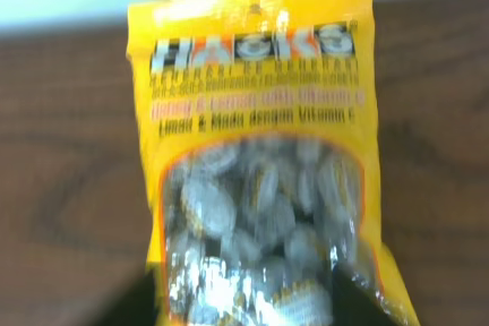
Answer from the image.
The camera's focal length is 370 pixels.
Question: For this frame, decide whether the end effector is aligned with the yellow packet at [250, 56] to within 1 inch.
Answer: no

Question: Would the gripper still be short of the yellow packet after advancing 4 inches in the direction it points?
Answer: no

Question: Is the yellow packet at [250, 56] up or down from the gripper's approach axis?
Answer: up

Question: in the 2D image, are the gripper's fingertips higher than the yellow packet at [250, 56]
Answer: no

